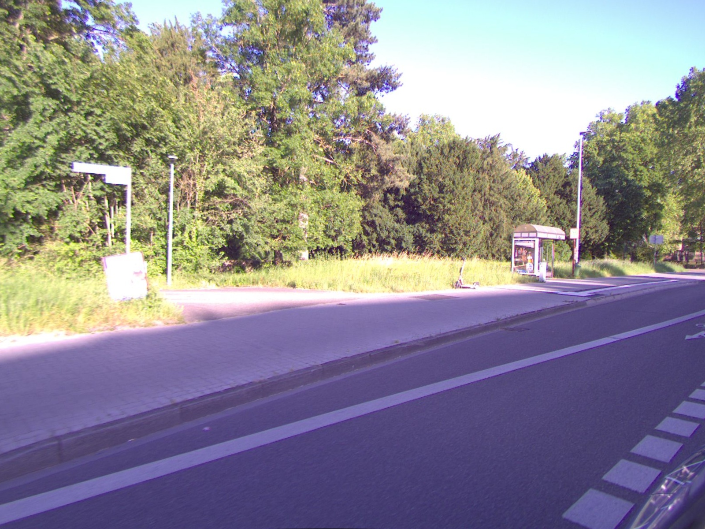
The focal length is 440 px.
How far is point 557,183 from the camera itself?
65.5 m

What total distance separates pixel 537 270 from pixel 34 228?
22.8m

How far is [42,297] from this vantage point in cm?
676

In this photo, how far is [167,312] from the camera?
8.21 metres

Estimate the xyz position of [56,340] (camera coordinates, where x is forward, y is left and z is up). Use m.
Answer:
(6.13, 4.29, -1.06)

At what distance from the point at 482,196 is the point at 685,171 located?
1195 inches

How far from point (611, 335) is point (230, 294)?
9.54 meters

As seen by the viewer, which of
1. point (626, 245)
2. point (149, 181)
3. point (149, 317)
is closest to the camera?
point (149, 317)

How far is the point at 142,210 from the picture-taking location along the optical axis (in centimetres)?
1596

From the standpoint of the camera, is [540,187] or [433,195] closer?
[433,195]

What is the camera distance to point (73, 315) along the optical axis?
23.5ft

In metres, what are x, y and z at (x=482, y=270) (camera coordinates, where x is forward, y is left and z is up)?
(19.81, -5.78, -0.26)

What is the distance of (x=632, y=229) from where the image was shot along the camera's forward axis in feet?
248

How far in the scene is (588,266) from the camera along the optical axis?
1160 inches

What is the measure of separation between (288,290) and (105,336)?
7928 mm

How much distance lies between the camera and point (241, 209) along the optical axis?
61.1 feet

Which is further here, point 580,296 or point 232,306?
point 580,296

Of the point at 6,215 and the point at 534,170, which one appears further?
the point at 534,170

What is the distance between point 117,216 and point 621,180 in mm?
78253

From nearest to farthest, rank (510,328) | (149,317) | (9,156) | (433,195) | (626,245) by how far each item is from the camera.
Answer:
(149,317), (510,328), (9,156), (433,195), (626,245)

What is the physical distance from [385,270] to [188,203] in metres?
9.77

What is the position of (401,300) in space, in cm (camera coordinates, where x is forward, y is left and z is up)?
(1229, -134, -97)

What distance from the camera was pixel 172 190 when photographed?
50.7 ft
